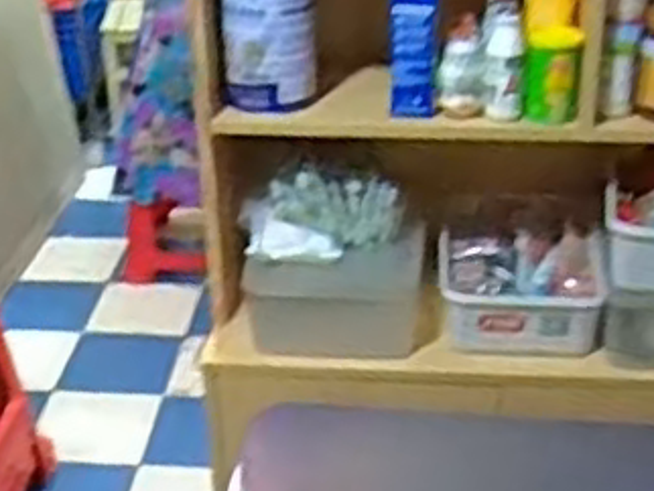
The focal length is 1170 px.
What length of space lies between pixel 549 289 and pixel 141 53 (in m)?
1.477

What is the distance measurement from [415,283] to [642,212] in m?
0.333

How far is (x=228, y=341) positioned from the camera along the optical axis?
5.530 feet

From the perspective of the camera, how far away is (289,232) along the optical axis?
165.6 cm

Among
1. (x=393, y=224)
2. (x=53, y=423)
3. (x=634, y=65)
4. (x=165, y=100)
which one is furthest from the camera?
(x=165, y=100)

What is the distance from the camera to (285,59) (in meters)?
1.578

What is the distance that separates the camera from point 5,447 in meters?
2.040

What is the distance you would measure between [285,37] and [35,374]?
1.319m

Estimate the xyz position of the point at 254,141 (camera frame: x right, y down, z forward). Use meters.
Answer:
(-0.100, -0.145, 1.628)

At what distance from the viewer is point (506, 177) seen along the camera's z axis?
173.0cm

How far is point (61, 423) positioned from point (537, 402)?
47.64 inches

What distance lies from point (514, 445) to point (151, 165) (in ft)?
6.195

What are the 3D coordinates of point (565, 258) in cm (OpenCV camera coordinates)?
(34.8, 1.9, 170.0)

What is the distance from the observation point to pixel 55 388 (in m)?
2.570

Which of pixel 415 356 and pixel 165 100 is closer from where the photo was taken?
pixel 415 356

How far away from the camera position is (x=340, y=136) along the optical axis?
161.1 centimetres

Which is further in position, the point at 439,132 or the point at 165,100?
the point at 165,100

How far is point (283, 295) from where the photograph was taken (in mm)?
1678

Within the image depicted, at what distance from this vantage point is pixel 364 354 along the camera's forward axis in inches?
65.87

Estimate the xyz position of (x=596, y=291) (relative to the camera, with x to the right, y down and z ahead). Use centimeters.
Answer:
(36.9, 6.3, 159.6)

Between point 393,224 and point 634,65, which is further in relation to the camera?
point 393,224

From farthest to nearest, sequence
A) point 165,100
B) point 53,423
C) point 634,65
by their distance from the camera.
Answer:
point 165,100, point 53,423, point 634,65

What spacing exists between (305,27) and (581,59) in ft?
1.197
